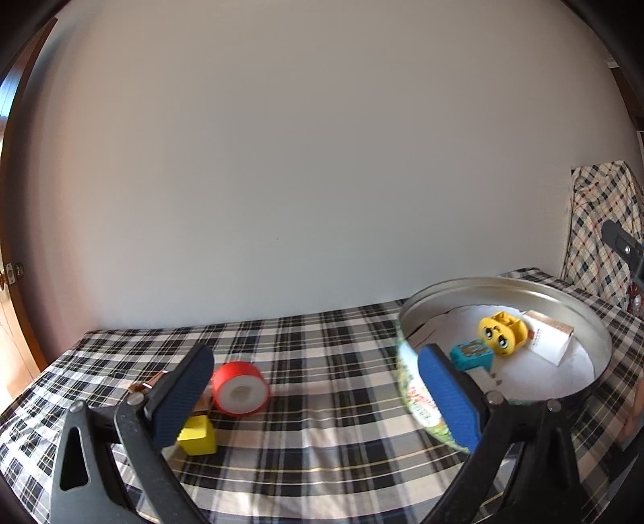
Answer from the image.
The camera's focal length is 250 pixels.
Prompt: Which is nearer to the camera, would you say: the spot at (455,94) or the spot at (463,358)?
Response: spot at (463,358)

Prompt: I'm wondering how far the spot at (469,166) is from the spot at (463,358). [millimetres]
Response: 374

Prompt: What's the range from the camera to the spot at (471,239)? [millimetres]
Response: 414

Prompt: Estimate depth: the spot at (469,166). [millimetres]
Response: 371

Prompt: Please report the distance between the lens and the spot at (377,222). [millimetres]
Response: 394

Prompt: Where along the depth axis is the spot at (429,153), counting from the camera? [millimetres]
Response: 363

Prompt: If I'm looking through this camera, how far away is the spot at (383,206)? [millimetres]
Response: 387

